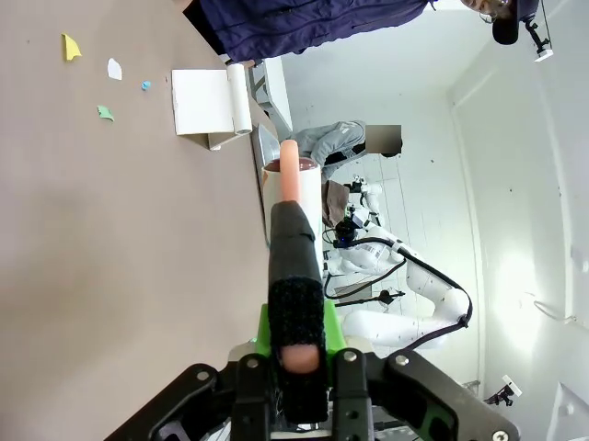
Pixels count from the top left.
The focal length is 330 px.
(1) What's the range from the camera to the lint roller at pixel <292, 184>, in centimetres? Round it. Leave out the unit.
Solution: 16
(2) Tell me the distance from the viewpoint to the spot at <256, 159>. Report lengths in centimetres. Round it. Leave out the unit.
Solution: 87
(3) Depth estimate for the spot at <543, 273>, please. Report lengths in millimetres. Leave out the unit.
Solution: 2444
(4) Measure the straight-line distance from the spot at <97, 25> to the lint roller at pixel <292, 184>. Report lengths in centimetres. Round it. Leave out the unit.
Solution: 30
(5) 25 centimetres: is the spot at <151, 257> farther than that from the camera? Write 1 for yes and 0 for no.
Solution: 1
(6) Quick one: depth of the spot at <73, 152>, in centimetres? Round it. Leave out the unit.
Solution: 23
